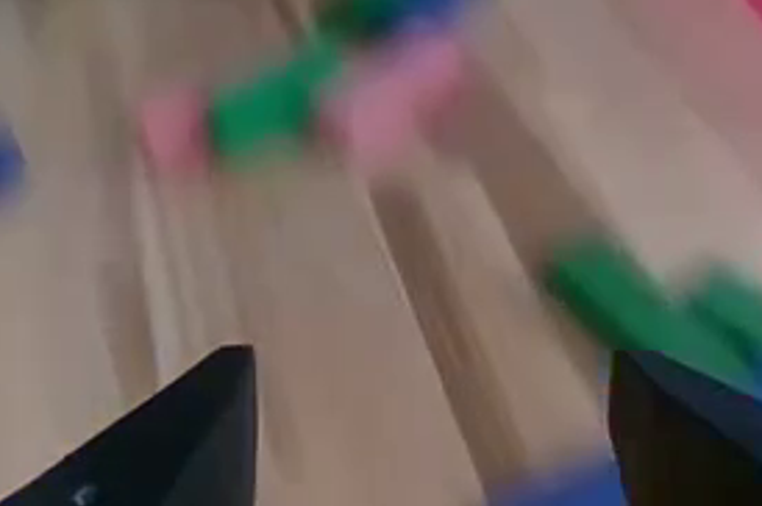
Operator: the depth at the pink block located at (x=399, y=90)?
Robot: roughly 379 millimeters
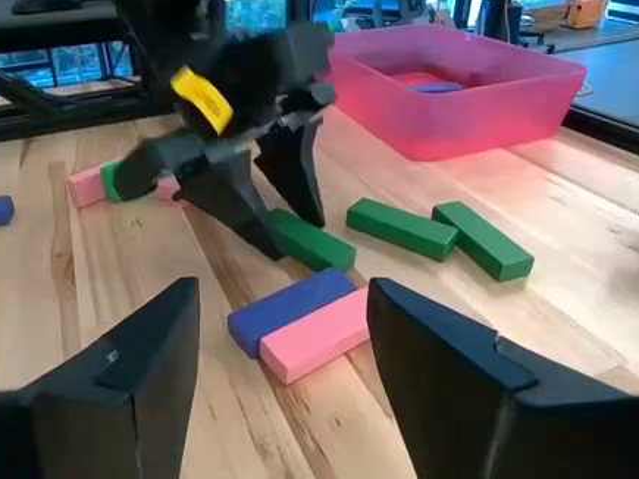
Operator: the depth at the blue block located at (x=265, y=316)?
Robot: roughly 261 millimeters
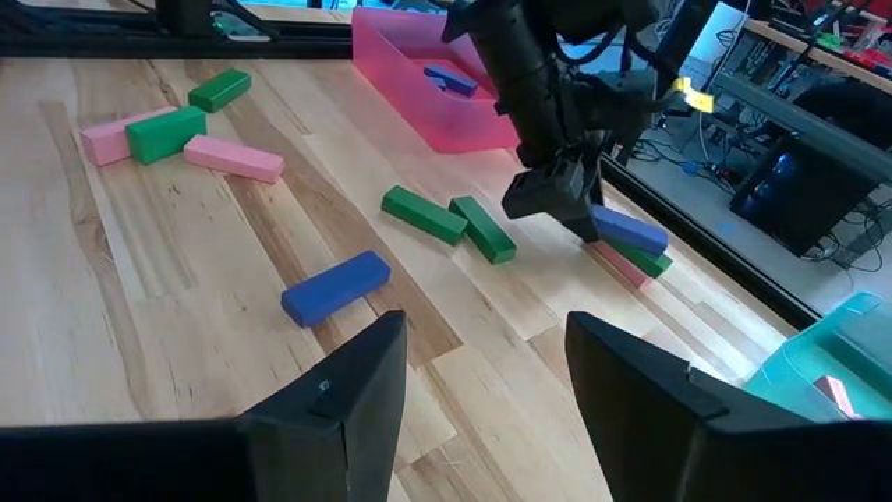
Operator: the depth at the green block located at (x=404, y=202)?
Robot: roughly 391 millimeters
